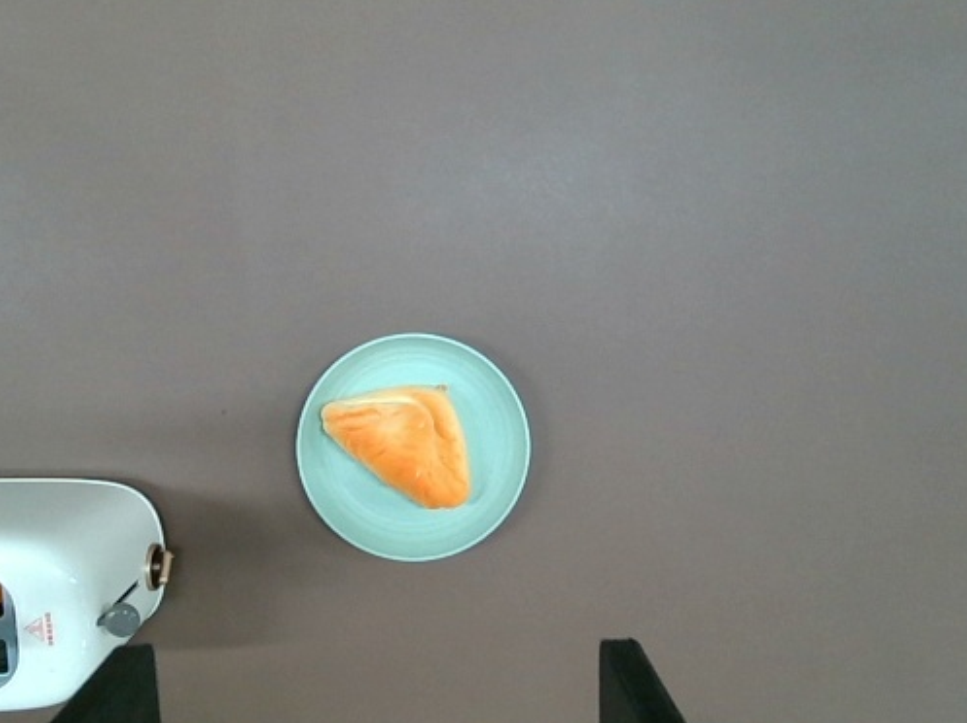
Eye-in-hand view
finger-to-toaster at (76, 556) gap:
0.441 m
